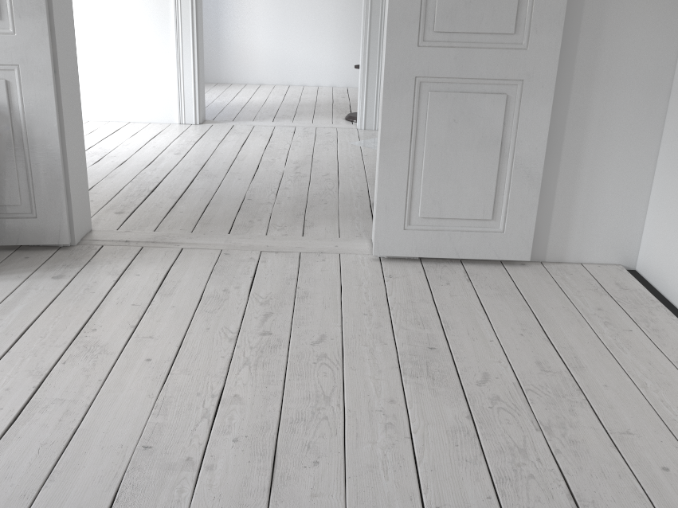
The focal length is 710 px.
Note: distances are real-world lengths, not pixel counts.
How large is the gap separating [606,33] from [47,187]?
2323 mm

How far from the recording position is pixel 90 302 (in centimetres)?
251

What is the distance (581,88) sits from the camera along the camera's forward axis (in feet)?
9.33

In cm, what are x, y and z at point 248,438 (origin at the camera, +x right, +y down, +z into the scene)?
(-23, 47, 179)

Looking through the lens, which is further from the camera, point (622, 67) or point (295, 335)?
point (622, 67)

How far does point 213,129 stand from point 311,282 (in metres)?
3.27

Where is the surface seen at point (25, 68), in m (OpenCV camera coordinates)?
(-1.23, -0.73, 2.72)

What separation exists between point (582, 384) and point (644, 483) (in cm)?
45

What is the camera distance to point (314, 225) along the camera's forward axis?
11.3 feet

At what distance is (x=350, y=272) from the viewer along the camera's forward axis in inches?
114

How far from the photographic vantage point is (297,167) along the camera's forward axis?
4567 millimetres

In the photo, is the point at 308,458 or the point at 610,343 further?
the point at 610,343

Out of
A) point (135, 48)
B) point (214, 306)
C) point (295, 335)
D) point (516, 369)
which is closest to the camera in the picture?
point (516, 369)

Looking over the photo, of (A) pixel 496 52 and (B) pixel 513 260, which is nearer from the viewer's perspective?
(A) pixel 496 52

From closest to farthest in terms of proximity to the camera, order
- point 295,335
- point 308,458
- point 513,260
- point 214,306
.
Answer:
point 308,458
point 295,335
point 214,306
point 513,260

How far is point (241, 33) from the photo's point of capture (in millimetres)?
8299

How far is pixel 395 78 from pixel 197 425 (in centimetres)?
157

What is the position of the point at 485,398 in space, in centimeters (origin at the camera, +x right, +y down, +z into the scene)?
(42, 41, 202)

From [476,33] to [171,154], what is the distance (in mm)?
2687

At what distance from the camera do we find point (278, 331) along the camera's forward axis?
236cm

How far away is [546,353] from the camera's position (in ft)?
7.55

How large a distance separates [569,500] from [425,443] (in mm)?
363

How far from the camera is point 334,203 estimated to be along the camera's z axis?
3818 mm
